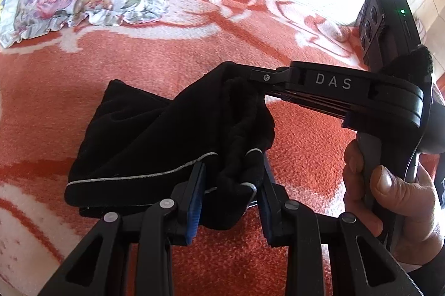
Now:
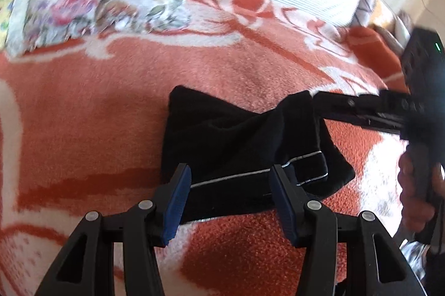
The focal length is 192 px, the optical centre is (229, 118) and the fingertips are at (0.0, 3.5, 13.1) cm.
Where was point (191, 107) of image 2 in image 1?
[110, 99]
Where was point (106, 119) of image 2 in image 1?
[62, 110]
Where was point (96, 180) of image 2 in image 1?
[43, 164]
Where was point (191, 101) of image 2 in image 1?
[112, 93]
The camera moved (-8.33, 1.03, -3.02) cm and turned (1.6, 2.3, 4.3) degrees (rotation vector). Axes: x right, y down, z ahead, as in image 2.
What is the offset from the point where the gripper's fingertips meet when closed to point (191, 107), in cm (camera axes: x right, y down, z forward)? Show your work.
In image 1: (110, 99)
Lens distortion: too large to triangulate
Estimated depth ≈ 20.6 cm
Right of the camera = (x - centre x) × depth / focal length = (191 - 229) × 20.6 / 192 = -4.1 cm
Down from the camera = (y - centre y) × depth / focal length = (107 - 118) × 20.6 / 192 = -1.2 cm
Offset = (right, down, depth) - fingertips = (-4.1, -1.2, 20.6) - (0.0, 3.5, 13.1) = (-4.1, -4.7, 7.5) cm
Would the fingertips close on that exact spot? no
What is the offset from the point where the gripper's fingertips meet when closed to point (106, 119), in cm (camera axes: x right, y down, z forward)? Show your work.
In image 1: (62, 110)
Lens distortion: too large to triangulate
Estimated depth ≈ 21.0 cm
Right of the camera ≈ -15.8 cm
Down from the camera ≈ 0.1 cm
Offset = (right, down, depth) - fingertips = (-15.8, 0.1, 21.0) - (0.0, 3.5, 13.1) = (-15.8, -3.4, 7.9) cm
Would the fingertips close on that exact spot? no
